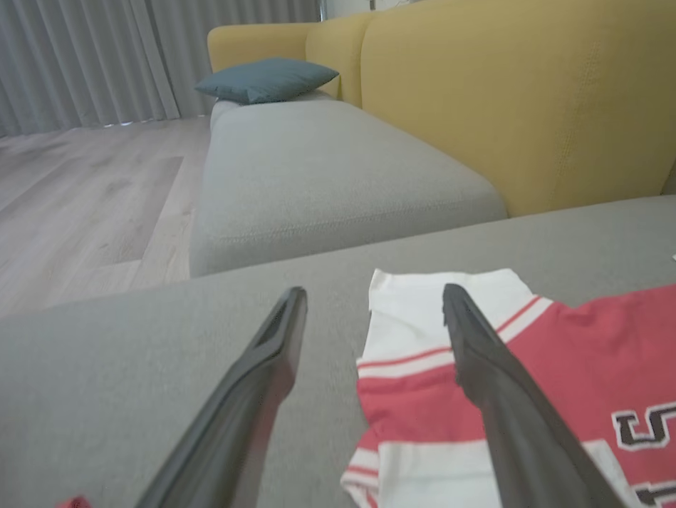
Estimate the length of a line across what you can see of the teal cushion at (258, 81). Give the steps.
Actual size ~ 62.6 cm
Opposite edges: (198, 90), (335, 71)
Size in pixels = sqrt((335 - 198)**2 + (90 - 71)**2) = 138 px
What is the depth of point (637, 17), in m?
0.473
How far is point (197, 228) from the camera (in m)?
0.556
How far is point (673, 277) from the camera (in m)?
0.316
